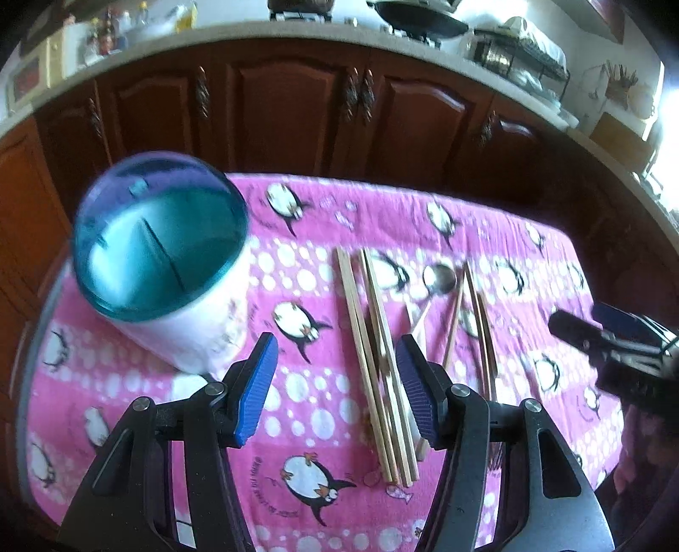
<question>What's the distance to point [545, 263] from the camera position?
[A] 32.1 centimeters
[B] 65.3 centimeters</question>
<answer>A</answer>
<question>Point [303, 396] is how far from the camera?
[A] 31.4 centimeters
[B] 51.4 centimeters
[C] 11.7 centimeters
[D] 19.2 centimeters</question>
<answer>D</answer>
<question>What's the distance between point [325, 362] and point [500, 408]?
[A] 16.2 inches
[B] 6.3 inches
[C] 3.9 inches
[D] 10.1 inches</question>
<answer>B</answer>
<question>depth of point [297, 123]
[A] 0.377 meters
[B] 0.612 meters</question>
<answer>B</answer>
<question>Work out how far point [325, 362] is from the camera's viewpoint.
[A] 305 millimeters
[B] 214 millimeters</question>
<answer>B</answer>
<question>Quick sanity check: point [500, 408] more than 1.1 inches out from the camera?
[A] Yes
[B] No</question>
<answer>A</answer>
